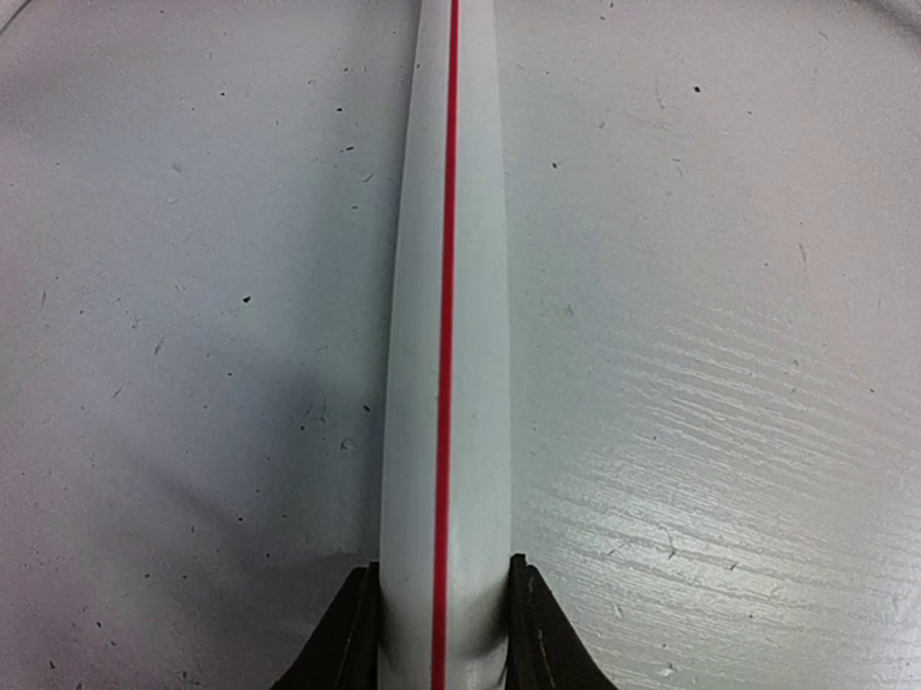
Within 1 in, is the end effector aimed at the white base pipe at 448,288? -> no
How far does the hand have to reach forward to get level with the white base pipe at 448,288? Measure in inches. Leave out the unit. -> 1.4
